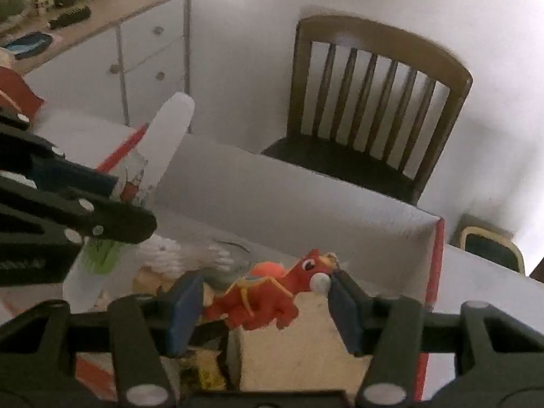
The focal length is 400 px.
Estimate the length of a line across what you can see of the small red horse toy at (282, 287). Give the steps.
Real span ≈ 4.7 cm
Edges: (229, 326), (329, 254)
Apparent span = √((329 - 229)² + (326 - 254)²) = 123 px
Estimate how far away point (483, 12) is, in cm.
79.4
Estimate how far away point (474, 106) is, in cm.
94.4
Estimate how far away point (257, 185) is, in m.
0.355
